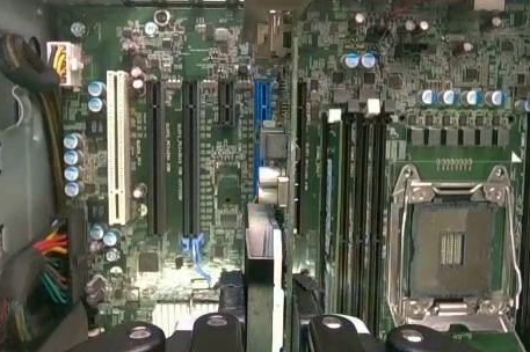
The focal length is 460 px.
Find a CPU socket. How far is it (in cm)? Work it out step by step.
Location: (452, 271)
Edges: (452, 323), (454, 182)
Span in the image = √((454 − 452)² + (323 − 182)²) = 141 px
True span ≈ 8.5 cm
Depth = focal length × true span / span in the image = 460 × 8.5 / 141 = 27.7 cm
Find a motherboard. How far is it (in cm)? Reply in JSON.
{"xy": [404, 133], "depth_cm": 27.0}
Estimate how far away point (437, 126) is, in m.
0.27
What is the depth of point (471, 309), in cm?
27.5
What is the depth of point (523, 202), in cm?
27.4
